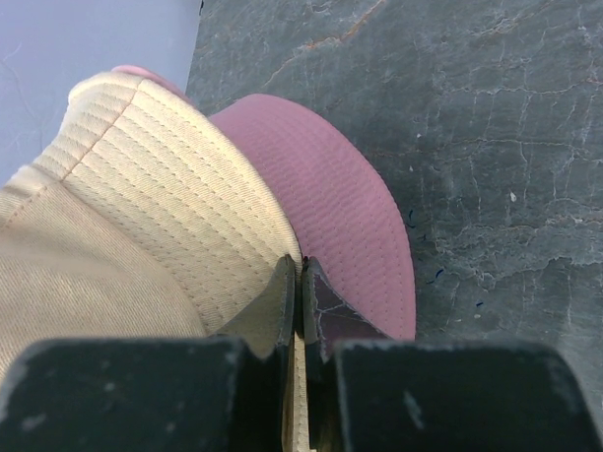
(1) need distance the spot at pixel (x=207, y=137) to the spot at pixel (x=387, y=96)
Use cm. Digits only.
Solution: 19.3
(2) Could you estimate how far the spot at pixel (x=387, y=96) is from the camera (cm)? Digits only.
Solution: 29.6
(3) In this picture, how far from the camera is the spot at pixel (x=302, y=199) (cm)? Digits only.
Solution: 16.8
